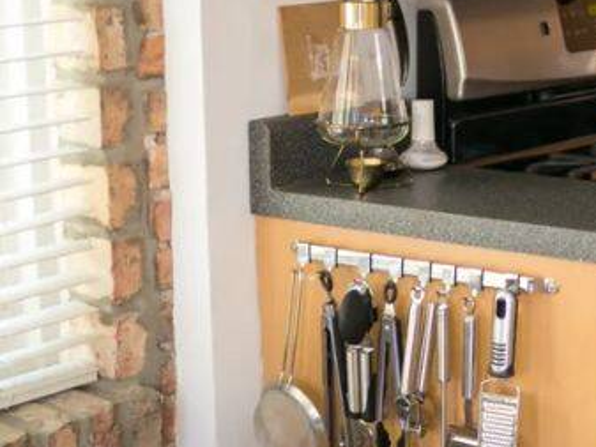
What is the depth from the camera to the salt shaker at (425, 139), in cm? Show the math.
Edge pixels: (423, 99), (423, 171)
Real size across the view ≈ 11.1 cm
Size in pixels = 171 − 99 = 72 px
Focal length ≈ 1850 px
Depth = focal length × real size ÷ size in pixels = 1850 × 11.1 ÷ 72 = 285.2 cm
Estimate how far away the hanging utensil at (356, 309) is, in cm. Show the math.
Edge pixels: (354, 281), (360, 344)
Real size across the view ≈ 8.7 cm
Size in pixels = √((360 − 354)² + (344 − 281)²) = 63 px
Depth = focal length × real size ÷ size in pixels = 1850 × 8.7 ÷ 63 = 255.5 cm
